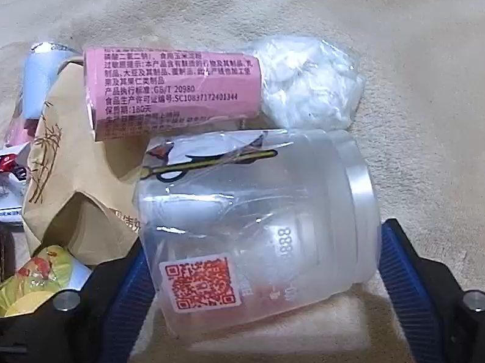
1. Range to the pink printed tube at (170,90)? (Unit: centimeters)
That's 12.2 centimeters.
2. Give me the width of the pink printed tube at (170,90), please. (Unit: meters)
0.027 meters or so.
